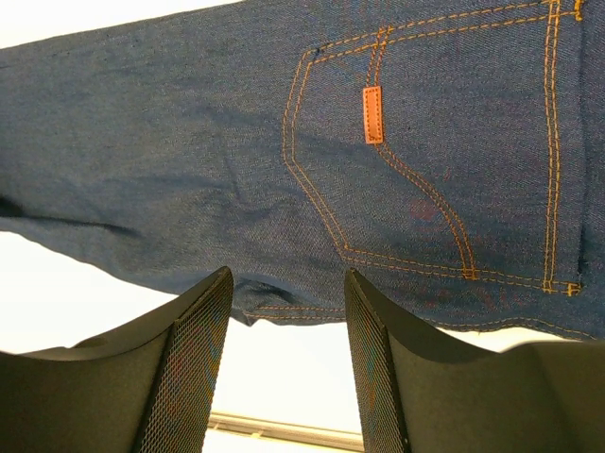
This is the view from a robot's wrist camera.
**Identify whichever of the point at column 578, row 91 and the point at column 57, row 162 lies farther from the camera.**
point at column 57, row 162

**For this image, determine the depth of the back pocket at column 426, row 170. Measure in cm. Number only. If something is missing from the image, reply null.**
19.1

